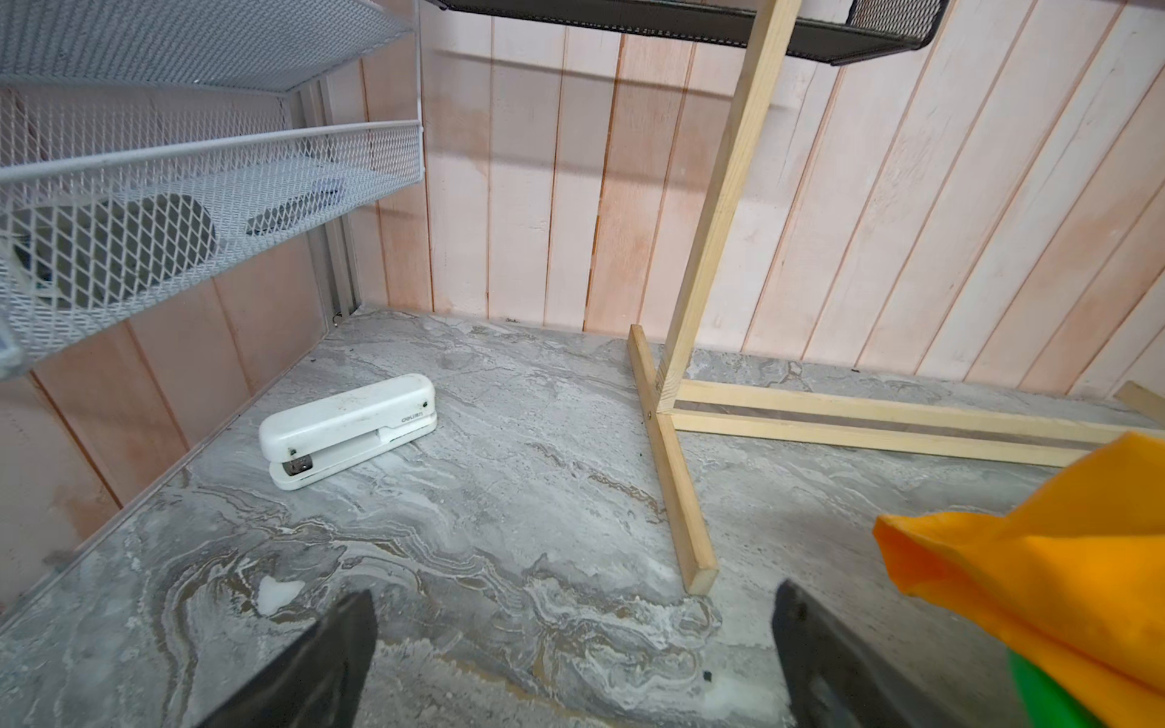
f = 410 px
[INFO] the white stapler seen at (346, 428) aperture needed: 4.4 cm
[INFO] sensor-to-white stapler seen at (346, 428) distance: 25.2 cm
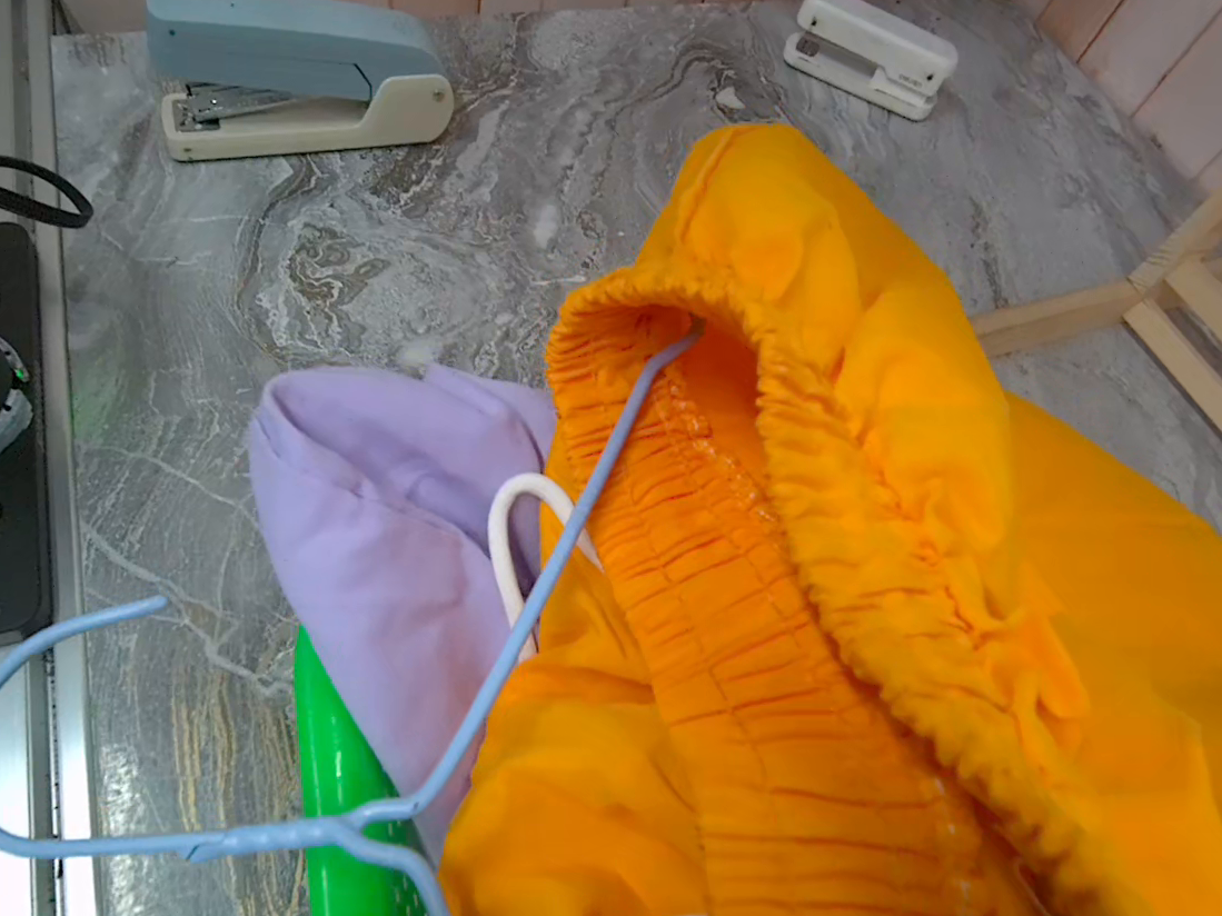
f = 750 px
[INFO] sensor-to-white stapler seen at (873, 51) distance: 48.7 cm
